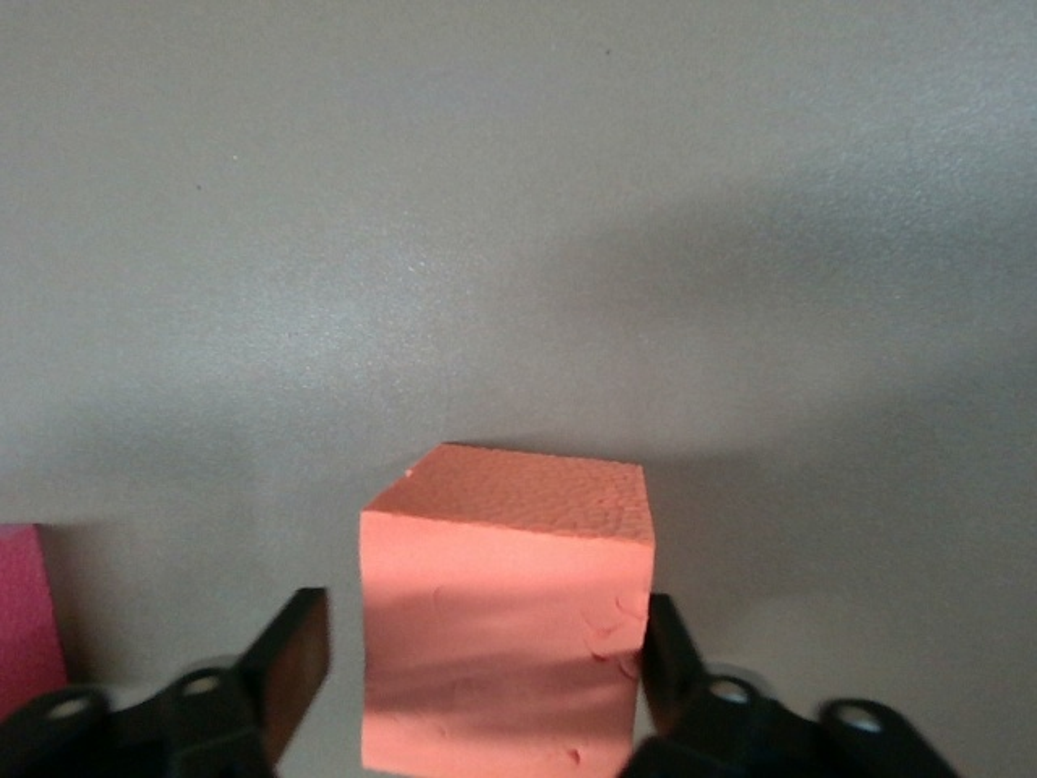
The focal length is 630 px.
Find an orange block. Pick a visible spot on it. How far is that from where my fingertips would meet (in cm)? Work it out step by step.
Where the fingertips would meet: at (484, 633), depth ≈ 16.4 cm
Orange block: at (506, 559), depth ≈ 12.6 cm
Ahead = object depth - fingertip depth = 12.6 - 16.4 = -3.8 cm
Right of the fingertips ≈ 0.7 cm
Down from the fingertips ≈ -2.9 cm
Distance = sqrt(ahead^2 + right^2 + down^2) = sqrt((-3.8)^2 + 0.7^2 + (-2.9)^2) = 4.8 cm
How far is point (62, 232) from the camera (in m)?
0.19
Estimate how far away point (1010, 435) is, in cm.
16.4
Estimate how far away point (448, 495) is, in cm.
14.3
